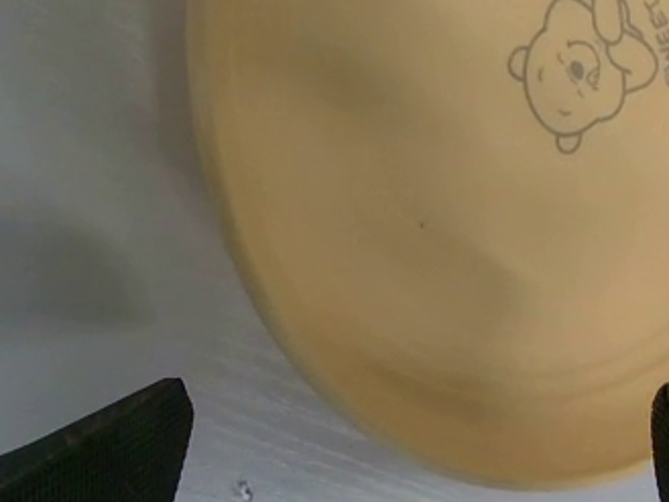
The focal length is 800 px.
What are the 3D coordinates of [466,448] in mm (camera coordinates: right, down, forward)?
(31, 47, 184)

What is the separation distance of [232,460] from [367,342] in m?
0.040

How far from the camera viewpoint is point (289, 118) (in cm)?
16.1

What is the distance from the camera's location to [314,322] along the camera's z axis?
6.70 inches

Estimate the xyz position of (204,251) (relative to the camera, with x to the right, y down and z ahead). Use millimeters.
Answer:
(-26, 0, 167)

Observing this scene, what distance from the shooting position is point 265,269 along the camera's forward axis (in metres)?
0.157

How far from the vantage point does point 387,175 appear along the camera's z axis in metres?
0.173

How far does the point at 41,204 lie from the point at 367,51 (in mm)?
69

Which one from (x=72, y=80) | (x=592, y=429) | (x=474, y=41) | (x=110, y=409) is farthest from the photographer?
(x=592, y=429)

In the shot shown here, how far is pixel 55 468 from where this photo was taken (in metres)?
0.103

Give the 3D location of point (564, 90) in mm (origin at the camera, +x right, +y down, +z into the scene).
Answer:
(54, -38, 185)

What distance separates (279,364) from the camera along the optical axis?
17.9 centimetres

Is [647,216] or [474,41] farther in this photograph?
[647,216]

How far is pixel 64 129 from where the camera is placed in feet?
0.501

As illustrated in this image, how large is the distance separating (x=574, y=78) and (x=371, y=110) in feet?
0.173

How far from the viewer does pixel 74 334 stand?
6.37 inches

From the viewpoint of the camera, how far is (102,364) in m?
0.165

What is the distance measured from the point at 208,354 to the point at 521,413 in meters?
0.080

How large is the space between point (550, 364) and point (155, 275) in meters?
0.102

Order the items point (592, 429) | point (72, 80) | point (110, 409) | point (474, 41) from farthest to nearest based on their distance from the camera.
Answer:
point (592, 429)
point (474, 41)
point (72, 80)
point (110, 409)

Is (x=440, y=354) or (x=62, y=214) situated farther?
(x=440, y=354)

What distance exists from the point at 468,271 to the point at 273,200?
0.172 ft
